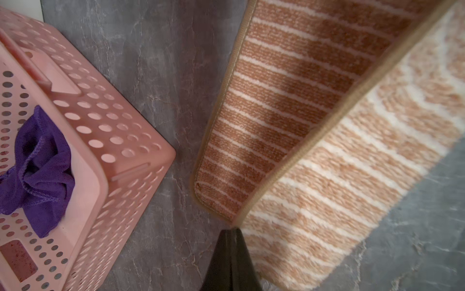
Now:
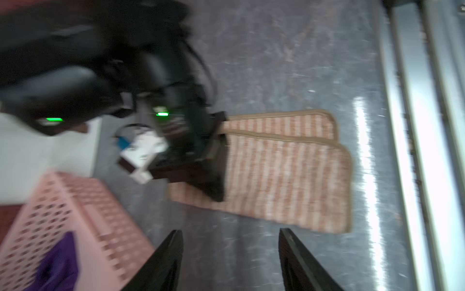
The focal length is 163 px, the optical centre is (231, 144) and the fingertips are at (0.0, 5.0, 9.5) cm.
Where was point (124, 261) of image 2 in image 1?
[101, 131]
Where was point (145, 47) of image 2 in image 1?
out of view
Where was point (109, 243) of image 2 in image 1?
[73, 106]
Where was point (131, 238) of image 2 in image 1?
[113, 108]
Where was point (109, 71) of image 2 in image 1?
out of view
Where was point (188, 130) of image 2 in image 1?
out of view
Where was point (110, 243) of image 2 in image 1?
[75, 106]
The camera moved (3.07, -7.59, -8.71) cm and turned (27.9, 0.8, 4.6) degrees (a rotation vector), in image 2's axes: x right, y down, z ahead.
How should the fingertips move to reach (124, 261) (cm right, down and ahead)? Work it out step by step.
Same point in image 1: (101, 131)
Lens distortion: small
Without the rotation = (101, 131) rotated by (-27.9, -0.8, -4.6) degrees = (86, 227)
Shift in x = 86 − 124 = -38 px
Pixels from centre = 86 − 231 = -145 px
Depth = (focal length × move right − pixels from centre × move ahead) / shift = (163 × 3.07 − (-145) × (-8.71)) / (-38) = (500.41 − 1262.95) / (-38) = -762.54 / (-38) = 20.1 cm
Right of the camera ≈ -13.3 cm
Down from the camera ≈ 13.6 cm
From the fingertips = (right, down, depth) − fingertips = (-13.3, 13.6, 20.1) − (0.0, 5.0, 9.5) = (-13.3, 8.6, 10.6) cm
Between the fingers? no
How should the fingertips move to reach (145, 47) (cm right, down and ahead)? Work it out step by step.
Same point in image 1: out of view, so can't triangulate
Depth by eye ≈ 12.1 cm
Right of the camera ≈ -6.4 cm
Down from the camera ≈ -6.7 cm
From the fingertips = (right, down, depth) − fingertips = (-6.4, -6.7, 12.1) − (0.0, 5.0, 9.5) = (-6.4, -11.7, 2.6) cm
Between the fingers? no
